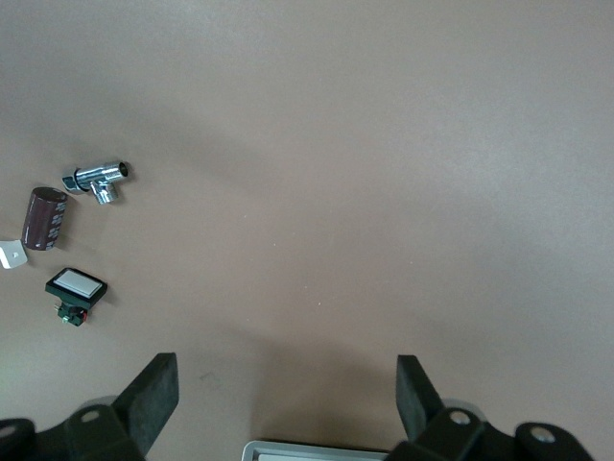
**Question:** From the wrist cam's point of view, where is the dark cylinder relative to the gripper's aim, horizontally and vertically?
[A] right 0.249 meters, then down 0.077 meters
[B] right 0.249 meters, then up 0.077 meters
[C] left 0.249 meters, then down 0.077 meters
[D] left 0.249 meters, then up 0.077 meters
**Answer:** D

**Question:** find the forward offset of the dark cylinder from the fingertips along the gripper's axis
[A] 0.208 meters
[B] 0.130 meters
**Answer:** A

